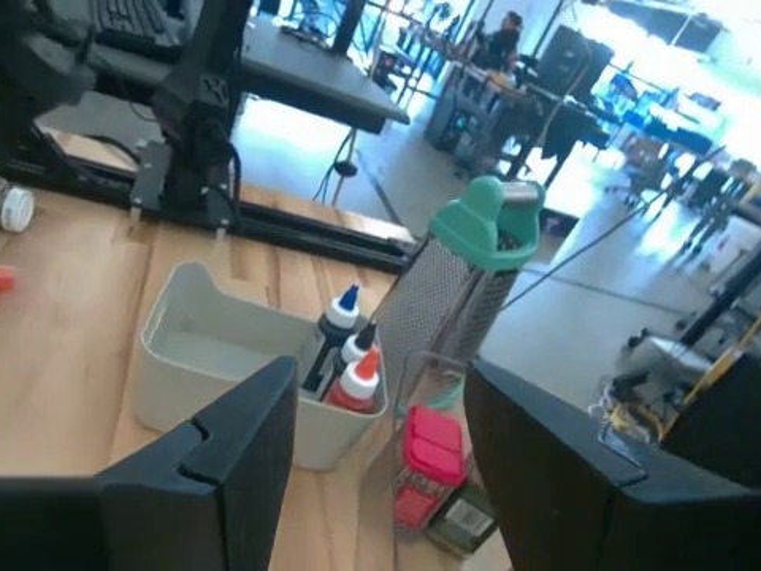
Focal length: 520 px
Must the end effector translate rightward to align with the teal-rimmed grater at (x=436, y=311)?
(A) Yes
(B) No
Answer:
(A)
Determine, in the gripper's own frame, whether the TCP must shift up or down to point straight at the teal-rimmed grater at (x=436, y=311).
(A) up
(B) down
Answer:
(B)
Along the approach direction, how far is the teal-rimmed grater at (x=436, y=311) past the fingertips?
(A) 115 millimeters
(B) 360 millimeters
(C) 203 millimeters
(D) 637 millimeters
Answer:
(B)
